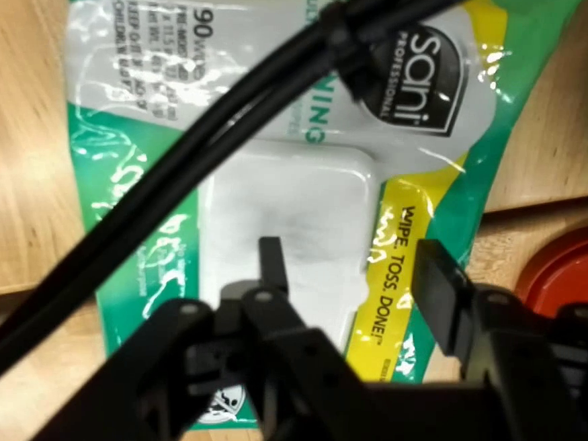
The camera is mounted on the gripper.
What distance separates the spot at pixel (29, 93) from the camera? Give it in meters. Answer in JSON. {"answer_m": 0.181}
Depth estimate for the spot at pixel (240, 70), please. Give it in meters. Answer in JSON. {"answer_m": 0.145}
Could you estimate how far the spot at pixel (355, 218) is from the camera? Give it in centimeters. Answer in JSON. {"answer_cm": 16.9}
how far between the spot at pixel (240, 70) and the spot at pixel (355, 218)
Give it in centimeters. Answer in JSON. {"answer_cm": 6.2}
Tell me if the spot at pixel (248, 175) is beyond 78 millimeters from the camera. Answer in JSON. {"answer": true}
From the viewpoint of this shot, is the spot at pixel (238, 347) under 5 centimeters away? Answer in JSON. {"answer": false}
